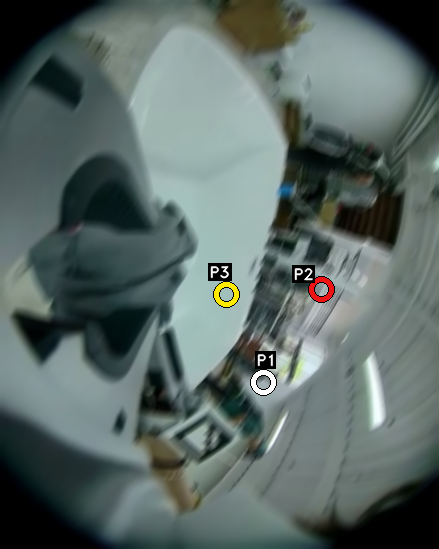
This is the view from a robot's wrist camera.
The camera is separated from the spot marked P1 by 4.05 m.
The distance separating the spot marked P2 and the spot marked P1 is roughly 6.03 m.
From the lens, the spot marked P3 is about 0.89 m away.
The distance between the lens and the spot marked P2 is 6.52 m.
